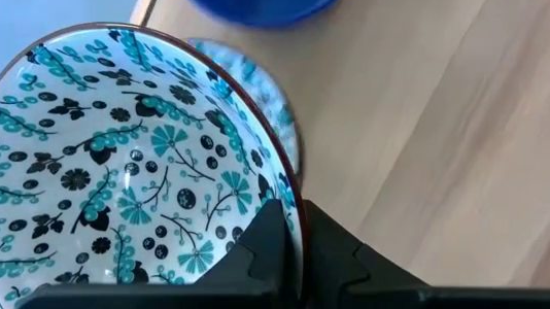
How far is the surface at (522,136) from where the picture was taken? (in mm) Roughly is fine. 237 millimetres
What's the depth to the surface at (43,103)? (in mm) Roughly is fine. 126 millimetres
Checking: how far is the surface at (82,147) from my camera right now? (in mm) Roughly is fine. 144 millimetres
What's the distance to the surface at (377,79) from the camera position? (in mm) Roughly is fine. 214 millimetres
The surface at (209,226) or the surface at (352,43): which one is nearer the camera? The surface at (209,226)
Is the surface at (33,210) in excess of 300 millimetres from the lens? No
